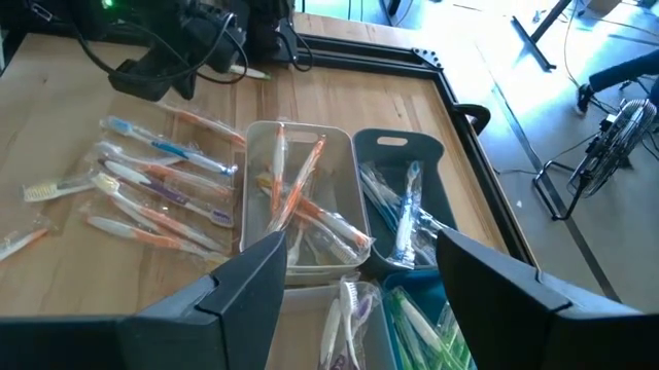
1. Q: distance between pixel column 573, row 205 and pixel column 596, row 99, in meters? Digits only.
1.55
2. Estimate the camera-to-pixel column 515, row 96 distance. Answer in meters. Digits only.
2.38
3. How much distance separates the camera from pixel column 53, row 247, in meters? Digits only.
0.35
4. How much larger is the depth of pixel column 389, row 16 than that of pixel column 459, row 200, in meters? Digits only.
1.94
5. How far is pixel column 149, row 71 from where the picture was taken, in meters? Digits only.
0.37
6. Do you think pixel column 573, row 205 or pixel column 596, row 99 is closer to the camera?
pixel column 573, row 205
